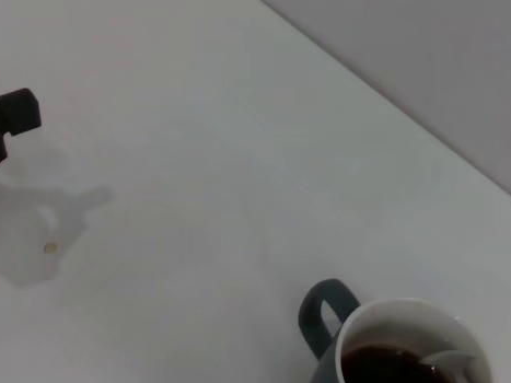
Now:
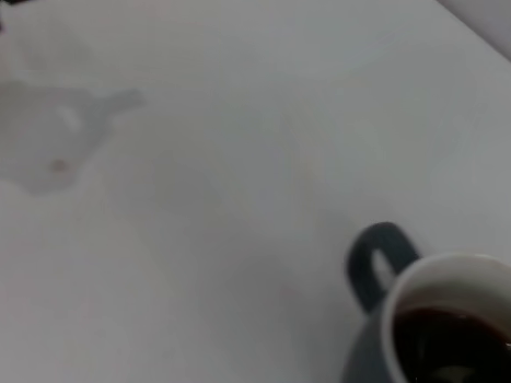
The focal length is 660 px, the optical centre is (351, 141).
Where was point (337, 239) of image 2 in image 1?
[291, 299]
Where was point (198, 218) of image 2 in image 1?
[171, 292]
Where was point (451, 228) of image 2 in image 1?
[385, 281]
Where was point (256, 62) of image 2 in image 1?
[210, 153]
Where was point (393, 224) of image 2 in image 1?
[337, 280]
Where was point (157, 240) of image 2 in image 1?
[137, 313]
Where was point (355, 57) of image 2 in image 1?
[294, 141]
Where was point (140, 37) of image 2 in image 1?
[107, 138]
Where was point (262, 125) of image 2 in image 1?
[219, 207]
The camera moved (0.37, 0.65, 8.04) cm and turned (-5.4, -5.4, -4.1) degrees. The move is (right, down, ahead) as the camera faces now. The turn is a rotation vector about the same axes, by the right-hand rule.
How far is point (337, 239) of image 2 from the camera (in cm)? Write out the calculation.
Match in image 1: (291, 299)
Lens distortion: small
Without the rotation = (291, 299) rotated by (5.4, 5.4, 4.1) degrees = (345, 232)
Shift in x = 345 − 337 = 8 px, too small to triangulate
Depth by eye ≈ 36.2 cm
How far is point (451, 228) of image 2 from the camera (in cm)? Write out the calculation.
Match in image 1: (385, 281)
Lens distortion: small
Without the rotation = (385, 281) rotated by (5.4, 5.4, 4.1) degrees = (439, 222)
Shift in x = 439 − 451 = -12 px
Pixels from centre = 439 − 351 = 88 px
Depth = (focal length × move right − pixels from centre × move ahead) ÷ shift = (660 × 0.37 − 88 × 8.04) ÷ (-12) = (244.2 − 707.52) ÷ (-12) = -463.32 ÷ (-12) = 38.6 cm
